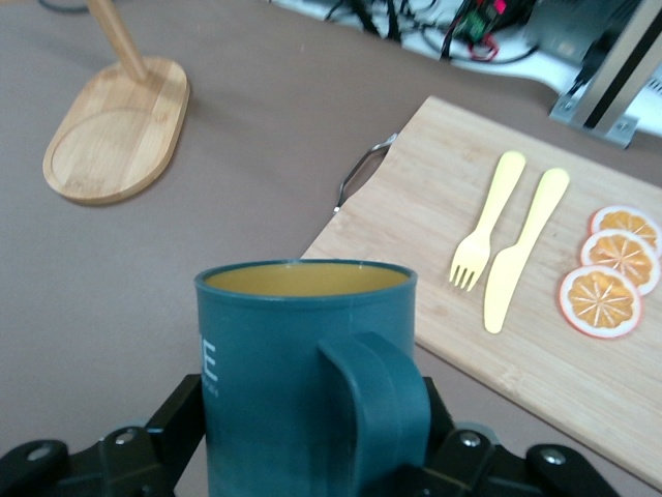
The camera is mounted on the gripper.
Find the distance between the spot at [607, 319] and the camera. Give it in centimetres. 30 cm
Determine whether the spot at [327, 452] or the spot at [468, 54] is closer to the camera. The spot at [327, 452]
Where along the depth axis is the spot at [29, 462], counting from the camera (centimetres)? 10 cm
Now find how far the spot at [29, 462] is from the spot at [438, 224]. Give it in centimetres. 31 cm
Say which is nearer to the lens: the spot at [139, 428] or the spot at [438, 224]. The spot at [139, 428]
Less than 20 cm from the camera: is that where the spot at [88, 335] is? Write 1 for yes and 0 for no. 0
